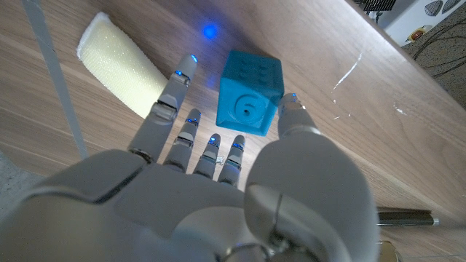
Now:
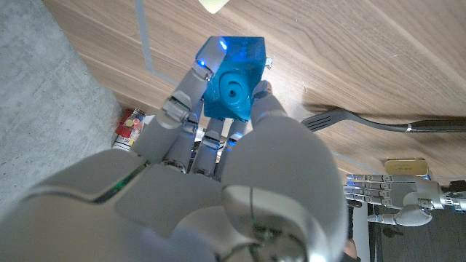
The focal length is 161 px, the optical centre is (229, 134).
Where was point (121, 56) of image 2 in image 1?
[49, 145]
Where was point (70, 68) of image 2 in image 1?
out of view
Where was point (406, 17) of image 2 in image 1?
[340, 134]
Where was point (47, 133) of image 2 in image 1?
out of view
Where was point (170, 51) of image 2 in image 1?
[108, 144]
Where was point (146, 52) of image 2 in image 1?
[80, 143]
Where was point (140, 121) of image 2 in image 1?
hidden
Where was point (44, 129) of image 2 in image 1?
out of view
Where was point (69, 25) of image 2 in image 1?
out of view
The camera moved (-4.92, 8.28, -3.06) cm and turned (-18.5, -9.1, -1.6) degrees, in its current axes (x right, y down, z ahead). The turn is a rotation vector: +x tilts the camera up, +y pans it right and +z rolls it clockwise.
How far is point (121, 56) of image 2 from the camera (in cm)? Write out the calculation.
Same point in image 1: (49, 145)
Lens distortion: small, but non-square pixels can throw off triangulation
Depth ≈ 44.1 cm
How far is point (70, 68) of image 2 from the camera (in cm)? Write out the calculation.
Same point in image 1: out of view, so can't triangulate
Depth ≈ 48.6 cm
